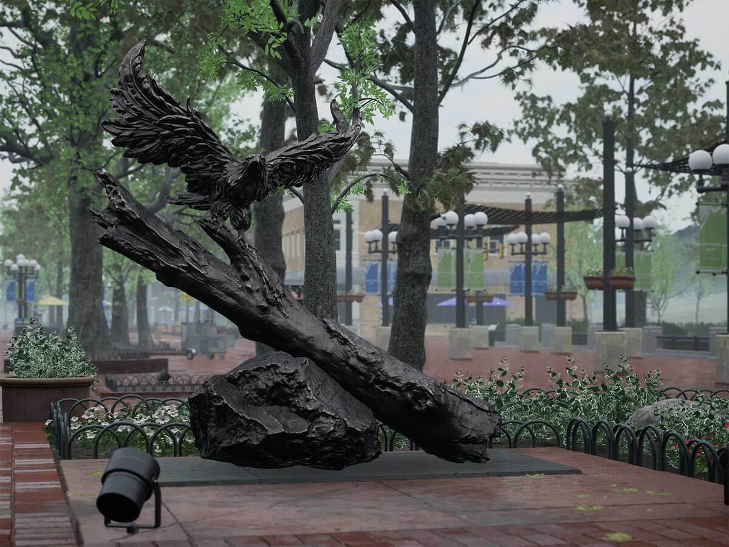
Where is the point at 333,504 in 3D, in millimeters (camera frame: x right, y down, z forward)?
(-219, 1653, 7035)

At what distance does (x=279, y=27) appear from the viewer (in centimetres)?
1206

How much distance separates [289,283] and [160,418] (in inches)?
2148

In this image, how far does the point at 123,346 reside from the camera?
42719 millimetres

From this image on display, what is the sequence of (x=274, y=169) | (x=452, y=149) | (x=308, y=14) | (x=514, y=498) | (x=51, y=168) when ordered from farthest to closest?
(x=51, y=168) → (x=452, y=149) → (x=308, y=14) → (x=274, y=169) → (x=514, y=498)

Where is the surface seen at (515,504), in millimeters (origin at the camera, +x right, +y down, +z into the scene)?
(1094, 1671, 7133)

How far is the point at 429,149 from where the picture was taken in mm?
16344

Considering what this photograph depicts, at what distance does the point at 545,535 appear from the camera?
6129 millimetres

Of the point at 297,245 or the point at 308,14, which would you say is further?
the point at 297,245

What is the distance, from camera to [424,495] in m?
7.47

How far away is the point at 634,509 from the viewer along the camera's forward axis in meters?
6.96

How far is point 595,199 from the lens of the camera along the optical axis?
5225 centimetres

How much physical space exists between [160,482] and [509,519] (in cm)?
281

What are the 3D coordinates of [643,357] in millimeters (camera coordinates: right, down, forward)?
(9412, 2843, 33250)

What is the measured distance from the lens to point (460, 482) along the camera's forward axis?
8.08 m

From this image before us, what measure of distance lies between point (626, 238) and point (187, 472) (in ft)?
94.7

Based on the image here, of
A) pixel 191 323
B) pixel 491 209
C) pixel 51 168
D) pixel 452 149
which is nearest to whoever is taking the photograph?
pixel 452 149

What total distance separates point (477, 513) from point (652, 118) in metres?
35.3

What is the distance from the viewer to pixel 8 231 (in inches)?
3066

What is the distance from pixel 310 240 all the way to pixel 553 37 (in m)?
9.40

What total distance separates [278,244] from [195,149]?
29.2ft

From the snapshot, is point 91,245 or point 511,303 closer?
point 91,245
